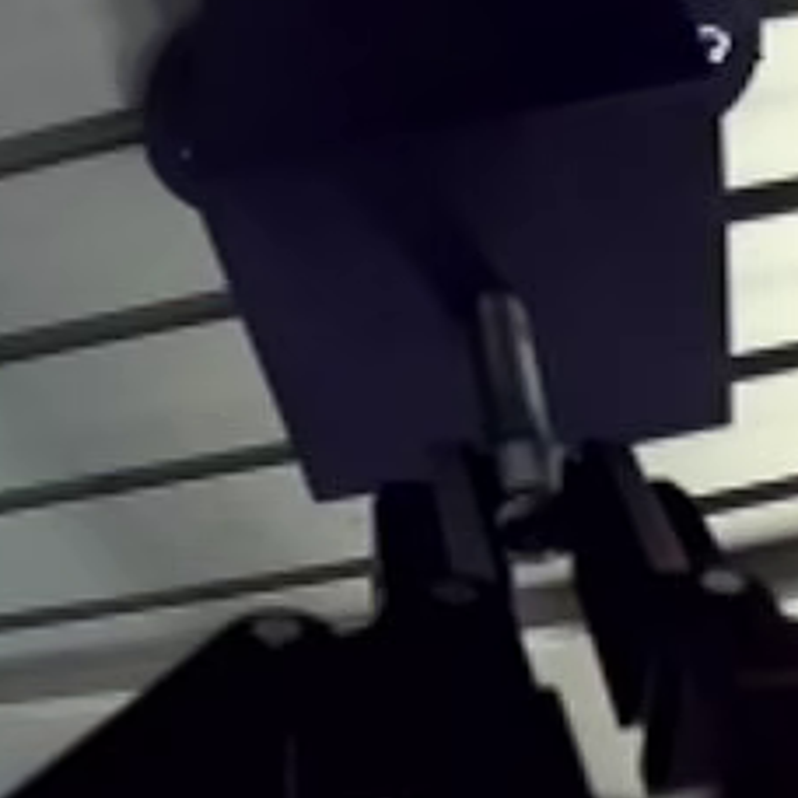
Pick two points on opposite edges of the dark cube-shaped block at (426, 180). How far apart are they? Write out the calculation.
Actual size ≈ 7.5 cm
Edges: (203, 223), (722, 125)
Apparent size = √((722 − 203)² + (223 − 125)²) = 528 px
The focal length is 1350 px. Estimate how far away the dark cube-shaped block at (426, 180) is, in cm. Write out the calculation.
Distance = focal length × actual size ÷ apparent size = 1350 × 7.5 ÷ 528 = 19.2 cm
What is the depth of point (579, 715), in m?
0.397
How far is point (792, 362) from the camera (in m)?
0.312
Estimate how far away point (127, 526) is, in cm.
34.9
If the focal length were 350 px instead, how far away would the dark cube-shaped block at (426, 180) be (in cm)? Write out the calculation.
Distance = focal length × actual size ÷ apparent size = 350 × 7.5 ÷ 528 = 5.0 cm
